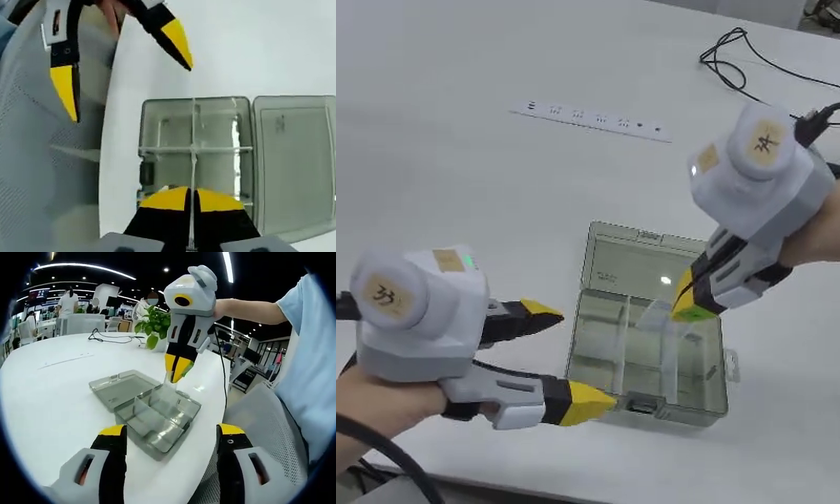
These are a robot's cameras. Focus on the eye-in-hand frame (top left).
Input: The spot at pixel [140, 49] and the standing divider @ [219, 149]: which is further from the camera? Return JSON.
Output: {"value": "spot at pixel [140, 49]"}
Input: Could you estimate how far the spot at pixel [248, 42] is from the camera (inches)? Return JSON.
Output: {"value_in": 9.7}
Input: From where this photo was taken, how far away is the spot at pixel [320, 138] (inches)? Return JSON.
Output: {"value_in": 6.7}
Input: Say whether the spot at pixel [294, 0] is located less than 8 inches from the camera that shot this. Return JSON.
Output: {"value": false}
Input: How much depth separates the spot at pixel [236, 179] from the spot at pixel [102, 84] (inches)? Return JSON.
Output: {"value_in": 3.8}
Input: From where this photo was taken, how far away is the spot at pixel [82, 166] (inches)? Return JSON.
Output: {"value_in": 11.4}
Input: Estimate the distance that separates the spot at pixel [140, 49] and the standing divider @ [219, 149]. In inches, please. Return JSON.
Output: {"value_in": 7.7}
